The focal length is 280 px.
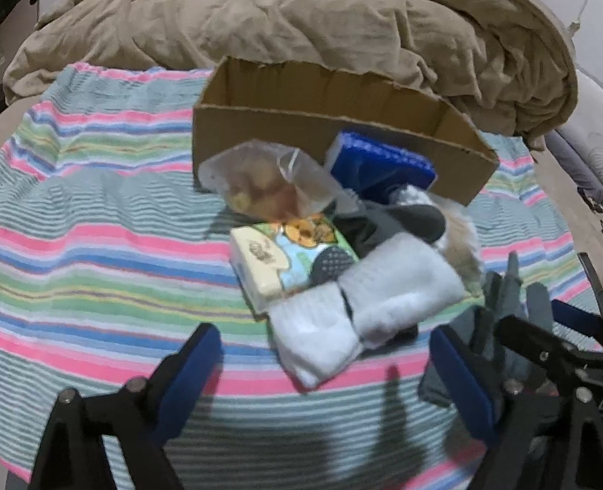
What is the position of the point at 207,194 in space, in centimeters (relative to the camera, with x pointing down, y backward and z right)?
(-3.7, -19.7, -7.0)

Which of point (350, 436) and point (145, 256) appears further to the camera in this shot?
point (145, 256)

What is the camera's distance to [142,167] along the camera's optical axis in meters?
0.222

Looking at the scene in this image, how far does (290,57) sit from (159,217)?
30.3 cm

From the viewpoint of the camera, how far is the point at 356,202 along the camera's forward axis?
0.168 metres

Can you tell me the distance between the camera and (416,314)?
0.112 metres

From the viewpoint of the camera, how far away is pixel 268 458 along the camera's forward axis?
0.107 m

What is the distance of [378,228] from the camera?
0.160 m

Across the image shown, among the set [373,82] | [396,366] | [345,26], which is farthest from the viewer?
[345,26]

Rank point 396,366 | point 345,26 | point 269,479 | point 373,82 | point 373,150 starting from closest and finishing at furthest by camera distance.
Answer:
point 269,479, point 396,366, point 373,150, point 373,82, point 345,26

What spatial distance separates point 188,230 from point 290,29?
0.334m

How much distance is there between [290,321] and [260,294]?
2.2 cm

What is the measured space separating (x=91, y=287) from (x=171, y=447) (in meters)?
0.097

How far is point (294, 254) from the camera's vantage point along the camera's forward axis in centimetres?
14.6

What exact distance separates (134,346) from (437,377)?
169 millimetres

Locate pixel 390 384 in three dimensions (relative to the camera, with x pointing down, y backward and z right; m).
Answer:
(0.078, -0.136, 0.049)

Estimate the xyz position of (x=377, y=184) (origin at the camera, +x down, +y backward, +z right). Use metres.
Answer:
(-0.042, -0.183, 0.051)

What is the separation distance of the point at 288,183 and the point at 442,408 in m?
0.164

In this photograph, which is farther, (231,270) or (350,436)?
(231,270)

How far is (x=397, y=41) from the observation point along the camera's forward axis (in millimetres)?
313

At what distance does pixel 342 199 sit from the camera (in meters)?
0.169

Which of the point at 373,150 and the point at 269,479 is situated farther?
the point at 373,150

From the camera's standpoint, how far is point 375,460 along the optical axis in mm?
117
